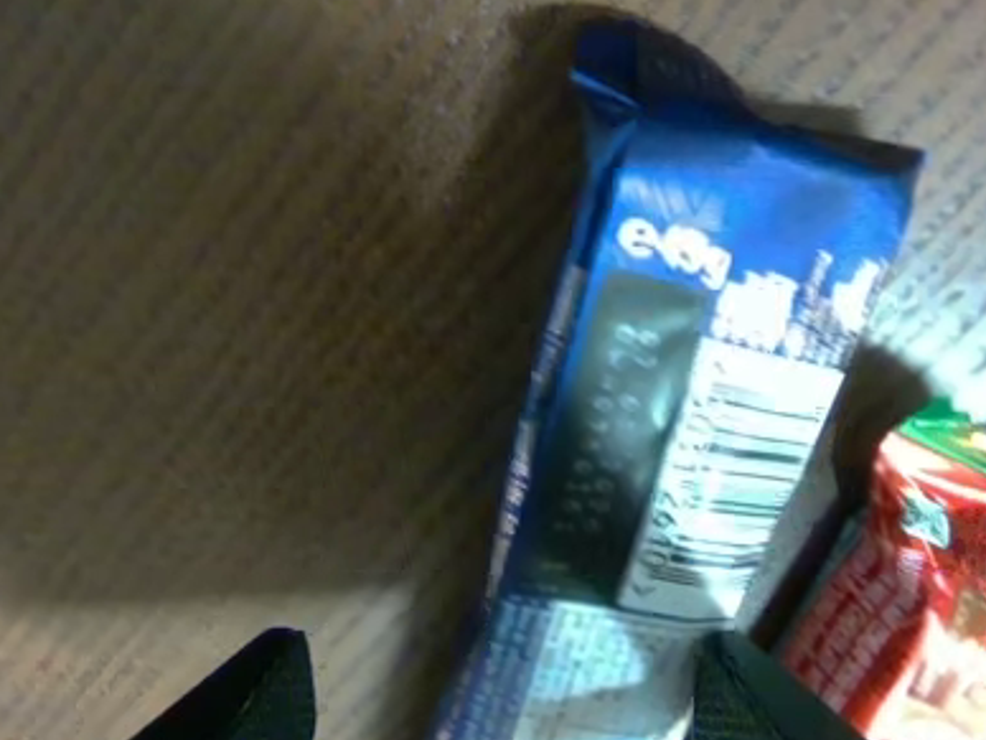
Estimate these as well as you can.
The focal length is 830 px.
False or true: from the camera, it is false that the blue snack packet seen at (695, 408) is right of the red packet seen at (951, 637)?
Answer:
True.
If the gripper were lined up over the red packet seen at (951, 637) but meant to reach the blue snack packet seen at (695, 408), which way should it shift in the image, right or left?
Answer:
Left.
